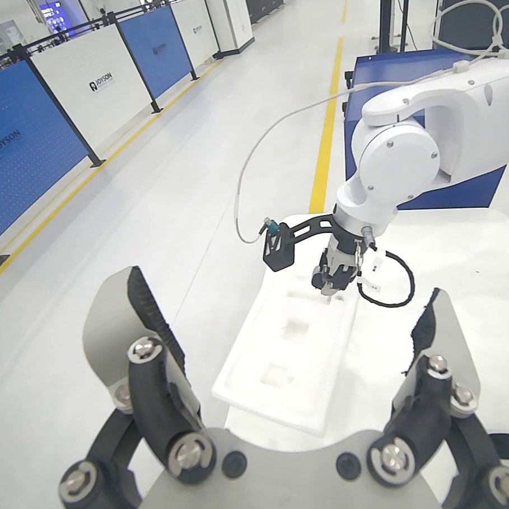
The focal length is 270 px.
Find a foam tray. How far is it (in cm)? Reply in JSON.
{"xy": [287, 356], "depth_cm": 48.6}
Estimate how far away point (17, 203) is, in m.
2.143
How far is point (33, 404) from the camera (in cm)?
118.7
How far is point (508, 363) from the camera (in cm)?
44.3
